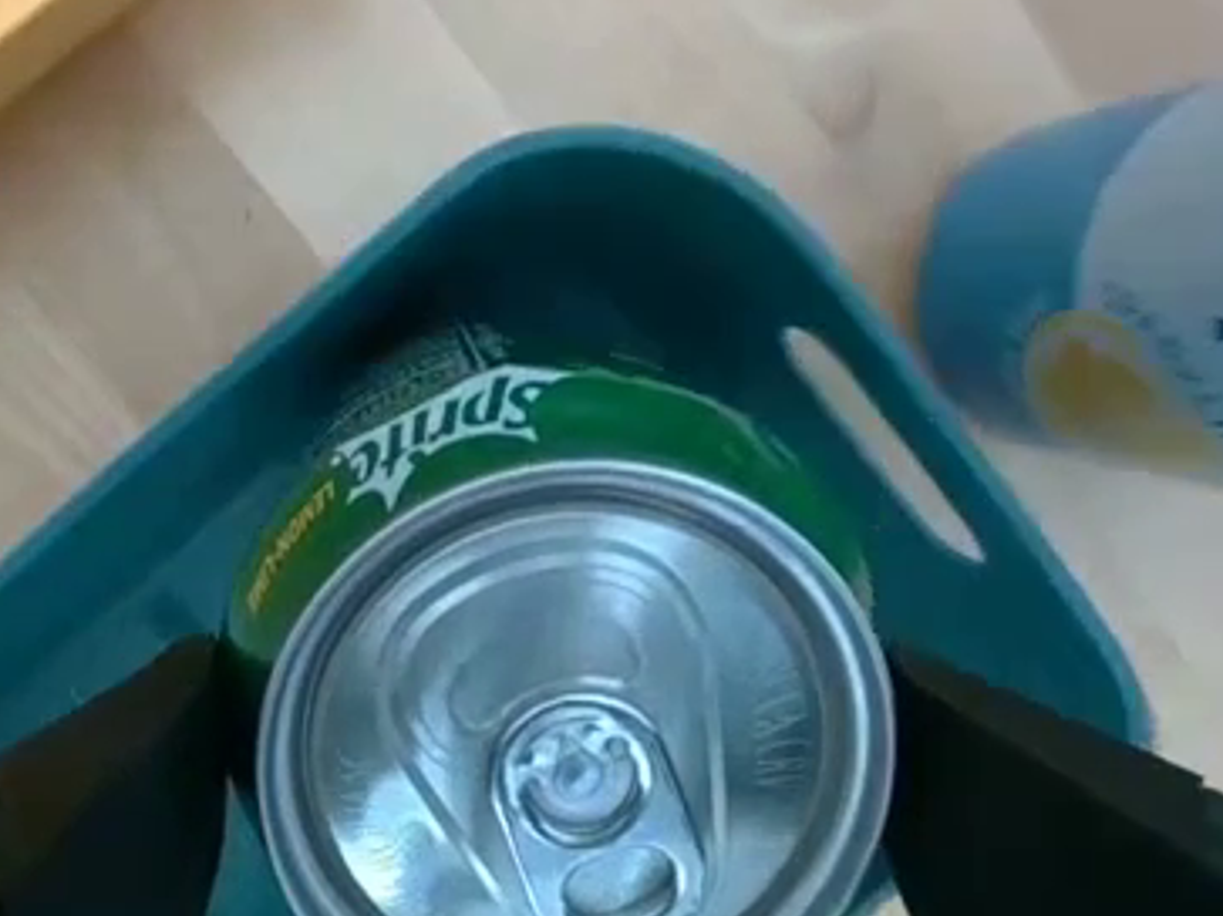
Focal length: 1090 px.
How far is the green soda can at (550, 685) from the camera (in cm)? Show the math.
Physical size ≈ 5.0 cm
Endpoints: (262, 736), (869, 629)
Size in pixels = √((869 − 262)² + (736 − 629)²) = 616 px
Distance from the camera = focal length × physical size / size in pixels = 1090 × 5.0 / 616 = 8.8 cm
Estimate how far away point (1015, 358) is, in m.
0.189
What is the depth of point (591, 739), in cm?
8.8
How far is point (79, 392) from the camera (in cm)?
21.5
